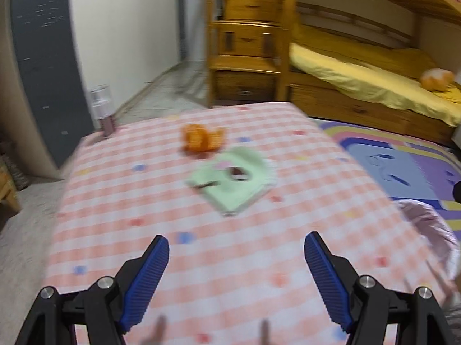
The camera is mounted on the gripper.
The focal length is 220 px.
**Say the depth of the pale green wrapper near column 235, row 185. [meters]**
0.253m

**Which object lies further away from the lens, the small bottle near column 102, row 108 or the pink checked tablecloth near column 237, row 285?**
the small bottle

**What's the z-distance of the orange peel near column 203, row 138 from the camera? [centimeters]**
29.1cm

